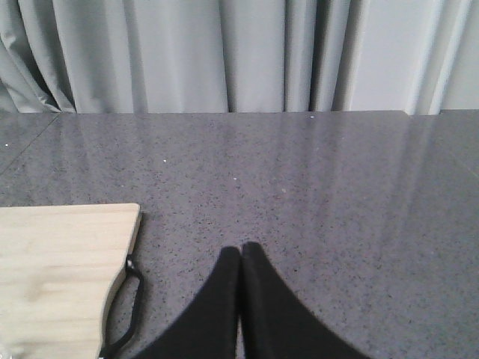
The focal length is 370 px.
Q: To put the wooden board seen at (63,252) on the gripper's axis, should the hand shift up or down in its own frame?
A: For pointing at the wooden board seen at (63,252), the required vertical shift in the gripper's own frame is down.
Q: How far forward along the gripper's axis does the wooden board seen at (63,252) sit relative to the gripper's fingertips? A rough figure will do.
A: The gripper's remaining advance to be level with the wooden board seen at (63,252) is 8 in.
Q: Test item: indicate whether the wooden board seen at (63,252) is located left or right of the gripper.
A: In the photo, the wooden board seen at (63,252) is found to the left of the gripper.
